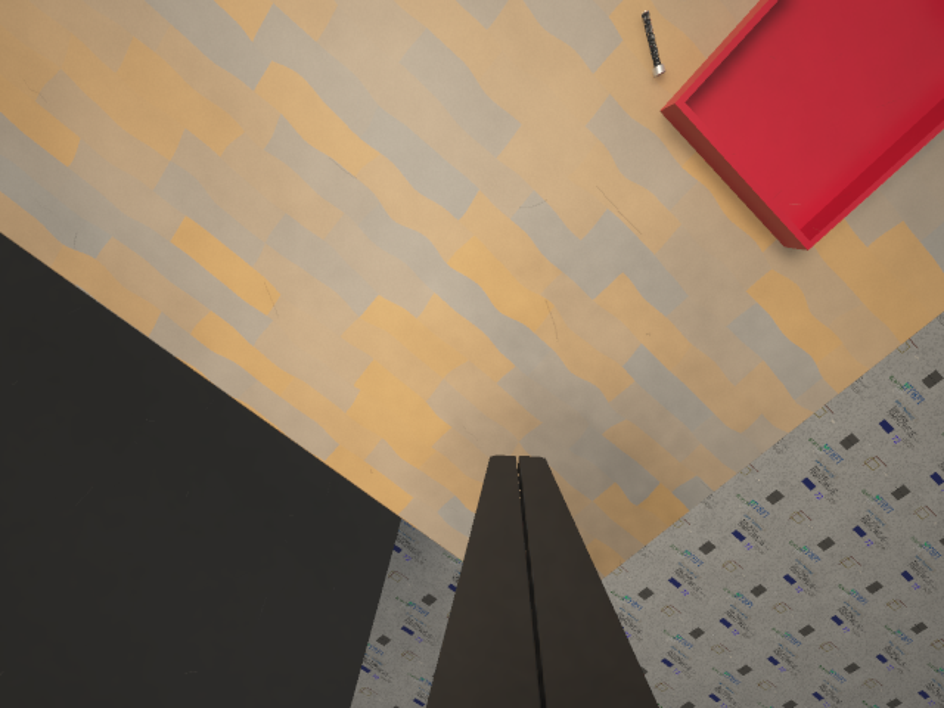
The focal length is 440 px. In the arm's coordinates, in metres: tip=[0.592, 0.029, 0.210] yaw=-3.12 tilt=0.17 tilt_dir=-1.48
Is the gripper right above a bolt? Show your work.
Bolt: at (652, 44)
Spot straight below the gripper: (501, 328)
Offset right in the picture: about 0.054 m
Offset up in the picture: about 0.117 m
Picture right, in the arm's axes = (cos(yaw), sin(yaw)) = (cos(-3.12), sin(-3.12)) = (-1.000, -0.022)
Picture up, in the arm's axes = (-sin(yaw), cos(yaw)) = (0.022, -1.000)
Move = offset right * picture right + offset up * picture up = 0.054 * (-1.000, -0.022) + 0.117 * (0.022, -1.000) = (-0.051, -0.118) m
Target = tip + move = (0.592, 0.029) + (-0.051, -0.118) = (0.541, -0.089) m
Distance to move = sqrt((-0.051)^2 + (-0.118)^2) = 0.129 m
Lined up (within 0.02 m)? 0.129 >= 0.02, so no
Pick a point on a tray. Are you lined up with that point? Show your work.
Tray: at (816, 106)
Spot straight below the gripper: (501, 328)
Offset right in the picture: about 0.121 m
Offset up in the picture: about 0.096 m
Picture right, in the arm's axes = (cos(yaw), sin(yaw)) = (cos(-3.12), sin(-3.12)) = (-1.000, -0.022)
Picture up, in the arm's axes = (-sin(yaw), cos(yaw)) = (0.022, -1.000)
Move = offset right * picture right + offset up * picture up = 0.121 * (-1.000, -0.022) + 0.096 * (0.022, -1.000) = (-0.119, -0.099) m
Target = tip + move = (0.592, 0.029) + (-0.119, -0.099) = (0.473, -0.070) m
Distance to move = sqrt((-0.119)^2 + (-0.099)^2) = 0.155 m
Lined up (within 0.02 m)? 0.155 >= 0.02, so no
